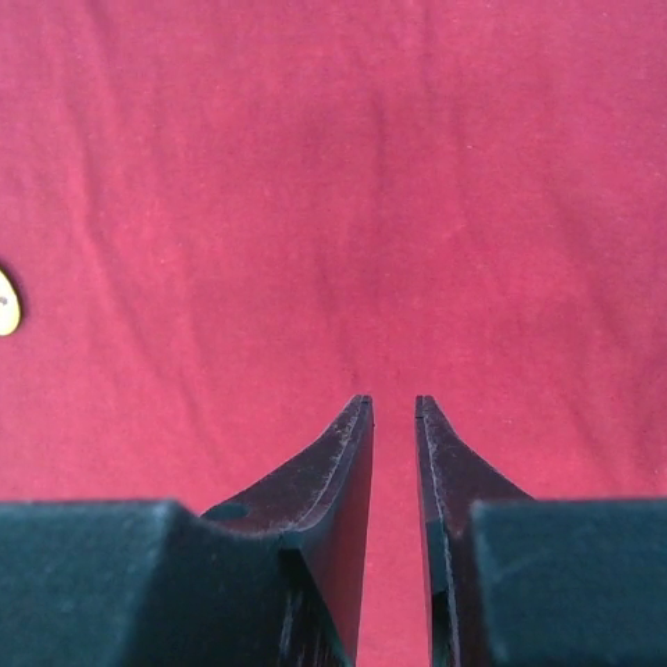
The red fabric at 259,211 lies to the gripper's left.
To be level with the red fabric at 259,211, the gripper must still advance 0.105 m.
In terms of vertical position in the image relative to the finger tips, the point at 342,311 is further up.
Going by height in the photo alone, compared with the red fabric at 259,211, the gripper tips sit lower.
